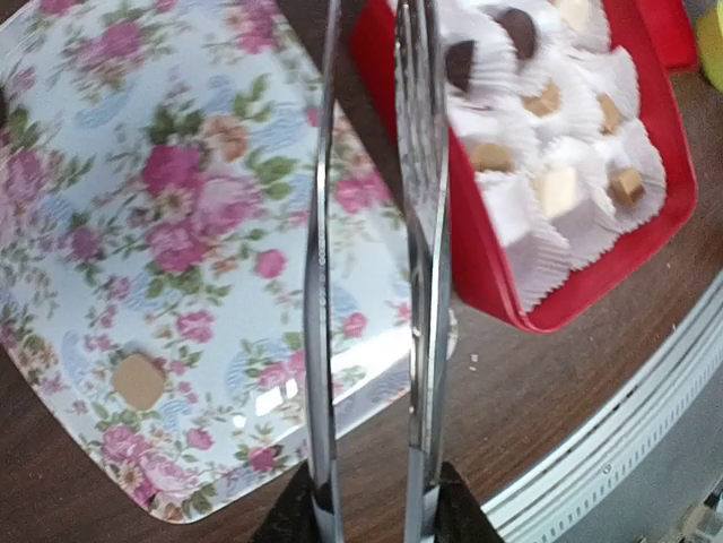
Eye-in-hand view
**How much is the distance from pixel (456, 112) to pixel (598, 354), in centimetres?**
21.5cm

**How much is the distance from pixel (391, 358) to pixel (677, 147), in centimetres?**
24.0cm

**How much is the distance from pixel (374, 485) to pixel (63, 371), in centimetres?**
20.1cm

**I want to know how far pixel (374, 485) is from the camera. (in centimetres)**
22.4cm

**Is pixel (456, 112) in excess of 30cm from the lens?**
nope

